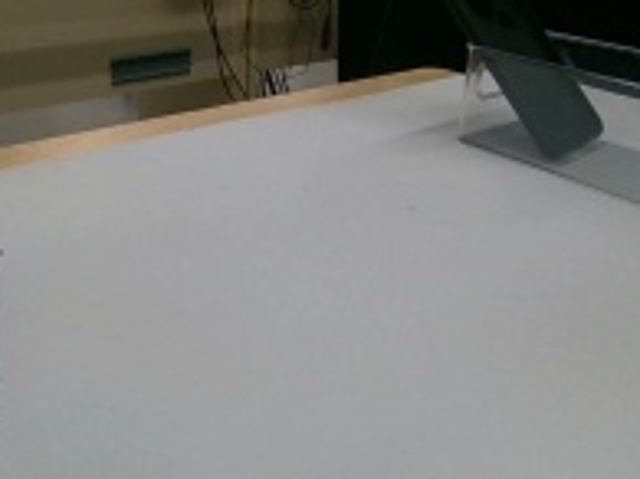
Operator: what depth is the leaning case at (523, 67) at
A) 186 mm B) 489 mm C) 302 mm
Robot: B)
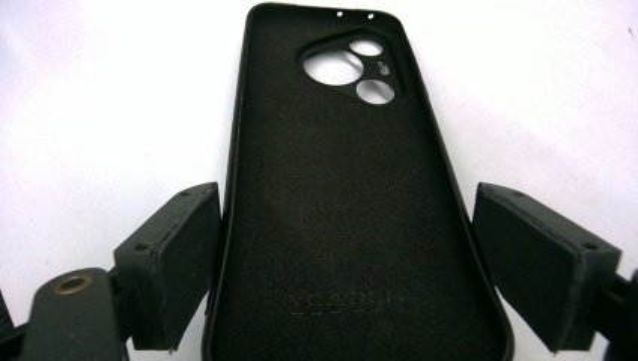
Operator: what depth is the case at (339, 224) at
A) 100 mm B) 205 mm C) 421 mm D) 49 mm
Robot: A)
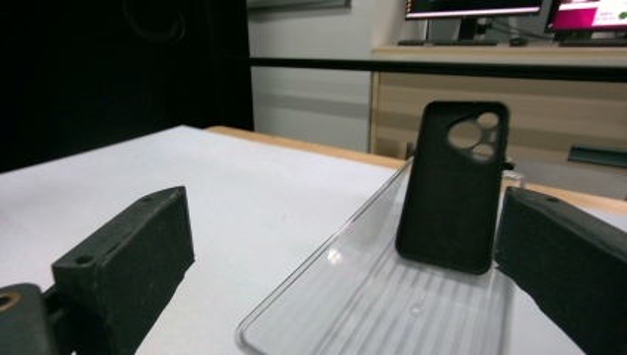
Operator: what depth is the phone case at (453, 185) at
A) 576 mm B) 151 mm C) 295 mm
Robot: C)
